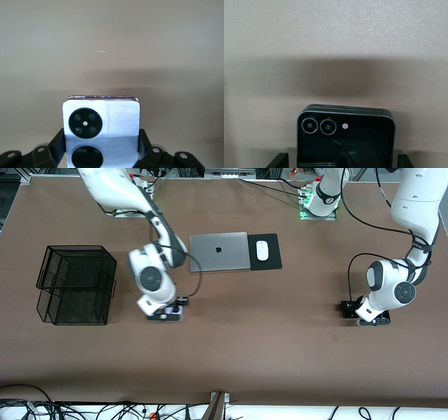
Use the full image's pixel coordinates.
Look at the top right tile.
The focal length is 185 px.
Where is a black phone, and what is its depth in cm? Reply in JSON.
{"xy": [347, 154], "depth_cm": 13.6}
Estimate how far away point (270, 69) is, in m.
0.137
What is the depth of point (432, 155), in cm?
14.9
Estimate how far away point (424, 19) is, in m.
0.127
